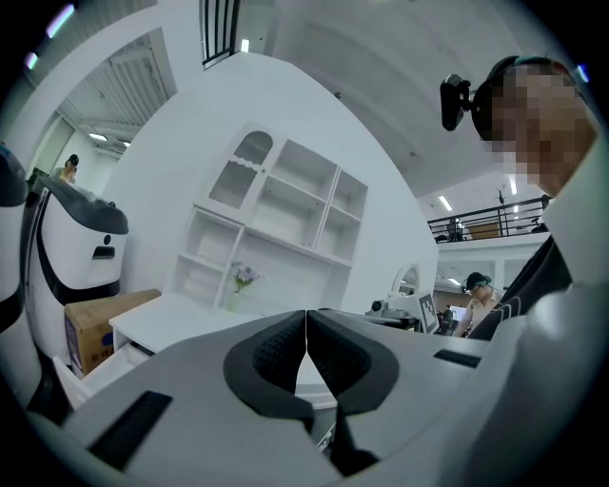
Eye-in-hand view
What depth would a depth sensor at the camera report for the spot at pixel (200, 174), in inches?
Answer: 34 in
How far off is the spot at pixel (309, 297) from whoever took this picture, in inches?
Answer: 42 in
distance camera the spot at pixel (337, 279)
(Unit: inches)
Answer: 40 in
